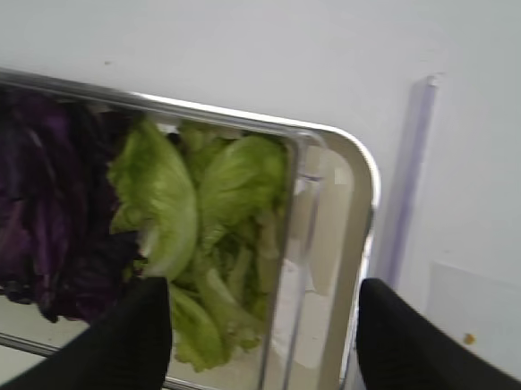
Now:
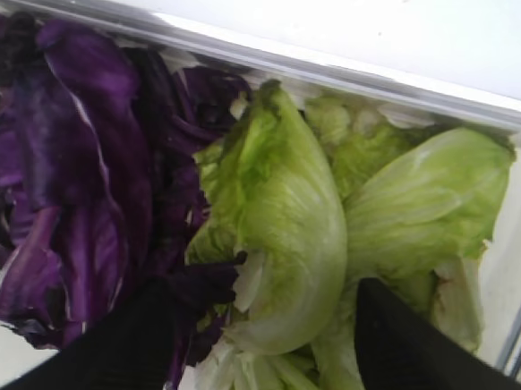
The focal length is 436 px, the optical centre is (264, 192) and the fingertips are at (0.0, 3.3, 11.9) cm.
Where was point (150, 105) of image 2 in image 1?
[83, 137]
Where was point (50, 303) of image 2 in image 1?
[25, 268]
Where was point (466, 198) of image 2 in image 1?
[256, 172]
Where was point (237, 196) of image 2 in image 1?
[126, 179]
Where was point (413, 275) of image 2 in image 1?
[240, 223]
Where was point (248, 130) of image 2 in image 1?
[127, 140]
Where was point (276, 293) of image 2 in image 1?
[163, 242]
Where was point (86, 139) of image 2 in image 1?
[40, 156]
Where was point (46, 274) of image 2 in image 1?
[20, 246]
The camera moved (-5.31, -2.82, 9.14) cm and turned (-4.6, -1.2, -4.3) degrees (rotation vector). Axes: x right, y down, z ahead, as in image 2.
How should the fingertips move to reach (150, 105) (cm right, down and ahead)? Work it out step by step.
Same point in image 1: (83, 137)
Lens distortion: small
With the camera's turn undone = (83, 137) rotated by (4.6, 1.2, 4.3) degrees = (97, 88)
Disparity in x = 97 - 150 = -53 px
Pixels from centre = 97 - 264 = -167 px
Depth = (focal length * move right - pixels from centre * move ahead) / disparity = (436 * (-5.31) - (-167) * 9.14) / (-53) = (-2315.16 - (-1526.38)) / (-53) = -788.78 / (-53) = 14.9 cm
Right of the camera = (x - centre x) * depth / focal length = (150 - 264) * 14.9 / 436 = -3.9 cm
Down from the camera = (y - centre y) * depth / focal length = (105 - 192) * 14.9 / 436 = -3.0 cm
From the fingertips = (right, down, depth) - fingertips = (-3.9, -3.0, 14.9) - (0.0, 3.3, 11.9) = (-3.9, -6.3, 3.0) cm
Between the fingers? no
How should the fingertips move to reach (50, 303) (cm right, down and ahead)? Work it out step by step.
Same point in image 1: (25, 268)
Lens distortion: small
With the camera's turn undone = (25, 268) rotated by (4.6, 1.2, 4.3) degrees = (35, 214)
Disparity in y = 214 - 303 = -89 px
Pixels from centre = 214 - 192 = 22 px
Depth = (focal length * move down - pixels from centre * move ahead) / disparity = (436 * (-2.82) - 22 * 9.14) / (-89) = (-1229.52 - 201.08) / (-89) = -1430.6 / (-89) = 16.1 cm
Right of the camera = (x - centre x) * depth / focal length = (50 - 264) * 16.1 / 436 = -7.9 cm
Down from the camera = (y - centre y) * depth / focal length = (303 - 192) * 16.1 / 436 = 4.1 cm
From the fingertips = (right, down, depth) - fingertips = (-7.9, 4.1, 16.1) - (0.0, 3.3, 11.9) = (-7.9, 0.8, 4.2) cm
Between the fingers? no
